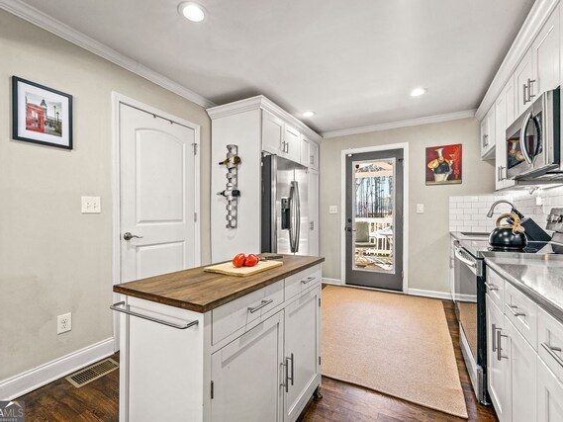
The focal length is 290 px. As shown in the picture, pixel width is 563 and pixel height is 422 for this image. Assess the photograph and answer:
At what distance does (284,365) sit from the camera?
1379 mm

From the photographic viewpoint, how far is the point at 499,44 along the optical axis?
2233mm

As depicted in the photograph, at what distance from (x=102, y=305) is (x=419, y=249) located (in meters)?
3.72

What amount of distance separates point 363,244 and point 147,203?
3.09m

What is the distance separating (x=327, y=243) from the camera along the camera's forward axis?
458cm

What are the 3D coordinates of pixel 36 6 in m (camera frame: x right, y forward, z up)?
(-1.56, 1.80, 1.30)

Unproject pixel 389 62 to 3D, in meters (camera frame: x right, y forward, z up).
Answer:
(0.94, 2.50, 1.29)

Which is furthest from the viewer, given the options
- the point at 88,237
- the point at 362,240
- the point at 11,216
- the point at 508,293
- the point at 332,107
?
the point at 362,240

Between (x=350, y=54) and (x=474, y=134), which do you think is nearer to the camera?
(x=350, y=54)

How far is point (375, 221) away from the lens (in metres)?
4.27

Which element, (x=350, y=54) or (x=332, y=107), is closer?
(x=350, y=54)

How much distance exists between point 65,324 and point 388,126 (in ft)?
13.9

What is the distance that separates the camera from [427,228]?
12.8 ft

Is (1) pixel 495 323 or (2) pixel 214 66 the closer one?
(1) pixel 495 323

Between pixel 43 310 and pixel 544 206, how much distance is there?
3.90 metres

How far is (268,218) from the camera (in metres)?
2.96

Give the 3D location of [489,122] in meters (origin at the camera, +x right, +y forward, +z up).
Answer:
(2.23, 3.10, 0.96)

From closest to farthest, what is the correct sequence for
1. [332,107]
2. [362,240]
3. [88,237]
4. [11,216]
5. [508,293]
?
1. [508,293]
2. [11,216]
3. [88,237]
4. [332,107]
5. [362,240]

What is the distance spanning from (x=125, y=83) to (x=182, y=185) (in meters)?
1.02

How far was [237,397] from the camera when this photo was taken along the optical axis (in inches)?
42.7

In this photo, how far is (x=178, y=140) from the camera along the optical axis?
9.52 feet

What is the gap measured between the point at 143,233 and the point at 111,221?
317 mm

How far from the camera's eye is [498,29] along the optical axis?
6.73 feet
